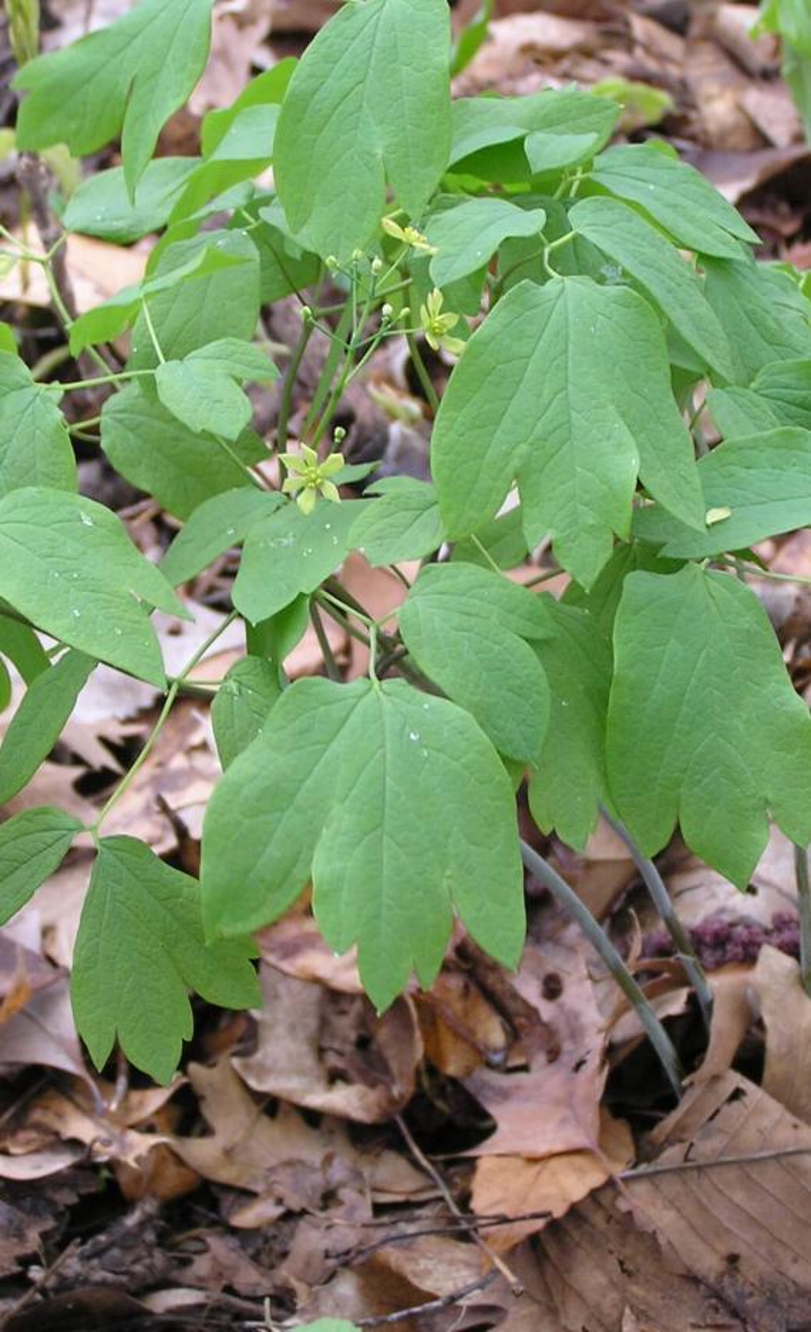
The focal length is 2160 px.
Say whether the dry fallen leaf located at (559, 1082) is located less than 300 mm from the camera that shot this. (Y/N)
N

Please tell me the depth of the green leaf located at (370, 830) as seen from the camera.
44.1 cm

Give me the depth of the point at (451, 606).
46.3 cm

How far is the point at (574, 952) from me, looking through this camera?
66.8 cm

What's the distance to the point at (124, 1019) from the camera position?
48.9 cm

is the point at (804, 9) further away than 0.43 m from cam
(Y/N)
Y

